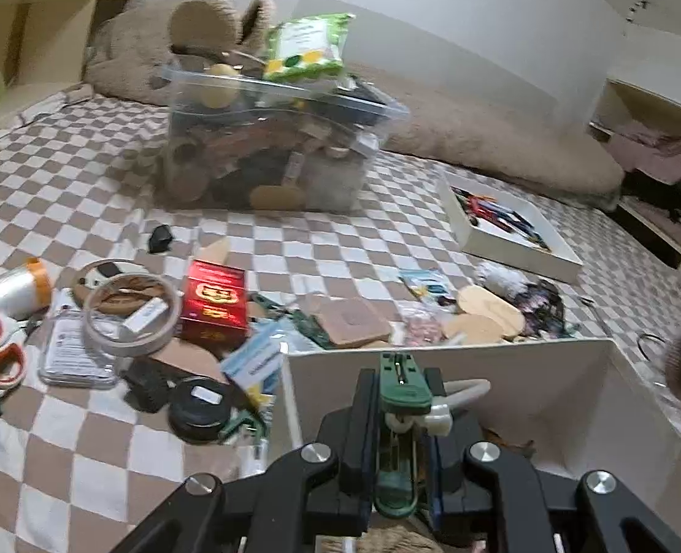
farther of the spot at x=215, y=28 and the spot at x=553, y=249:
The spot at x=553, y=249.
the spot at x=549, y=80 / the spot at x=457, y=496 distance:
175.0cm.
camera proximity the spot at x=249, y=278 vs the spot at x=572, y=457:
The spot at x=572, y=457.
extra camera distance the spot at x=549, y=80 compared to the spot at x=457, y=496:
122.7cm.
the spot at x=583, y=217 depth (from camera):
114.3cm.
